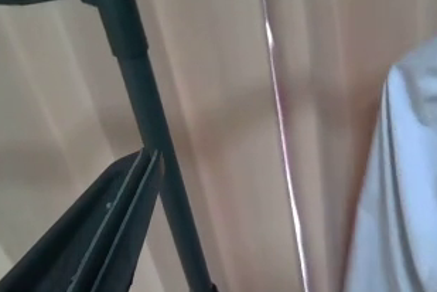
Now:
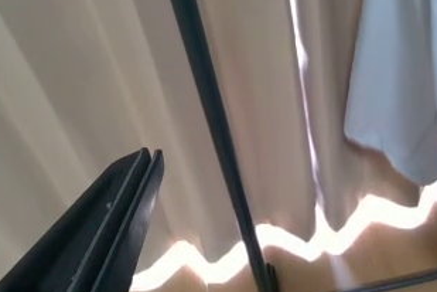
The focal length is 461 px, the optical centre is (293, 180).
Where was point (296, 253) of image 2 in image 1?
out of view
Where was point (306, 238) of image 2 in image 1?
out of view
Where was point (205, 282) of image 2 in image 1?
out of view
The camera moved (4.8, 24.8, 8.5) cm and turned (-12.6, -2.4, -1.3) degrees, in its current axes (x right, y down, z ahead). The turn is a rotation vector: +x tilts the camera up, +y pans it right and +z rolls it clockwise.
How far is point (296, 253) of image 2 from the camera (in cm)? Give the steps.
In image 1: out of view, so can't triangulate
Depth ≈ 99.5 cm
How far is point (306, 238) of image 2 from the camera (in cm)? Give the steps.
In image 1: out of view, so can't triangulate
Depth ≈ 95.7 cm
